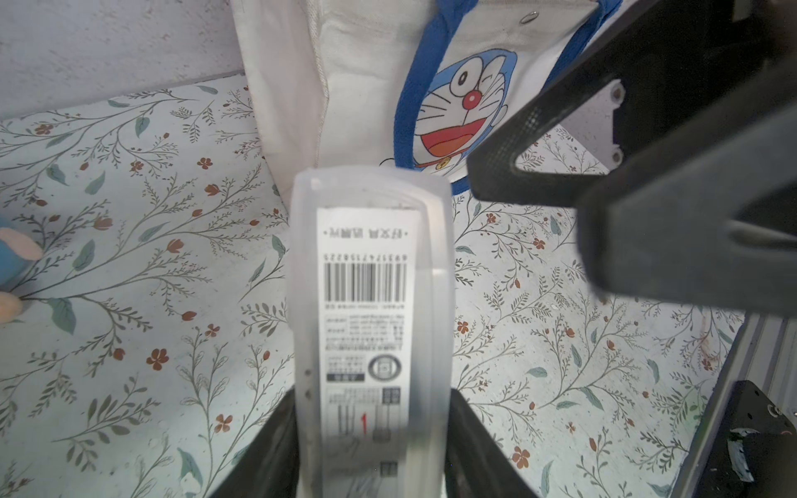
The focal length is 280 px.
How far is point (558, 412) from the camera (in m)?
0.294
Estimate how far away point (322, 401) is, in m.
0.076
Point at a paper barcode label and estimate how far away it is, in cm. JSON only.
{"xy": [366, 237], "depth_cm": 7.5}
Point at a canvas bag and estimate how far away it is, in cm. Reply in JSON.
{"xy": [386, 84], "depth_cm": 18.2}
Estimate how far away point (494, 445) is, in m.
0.071
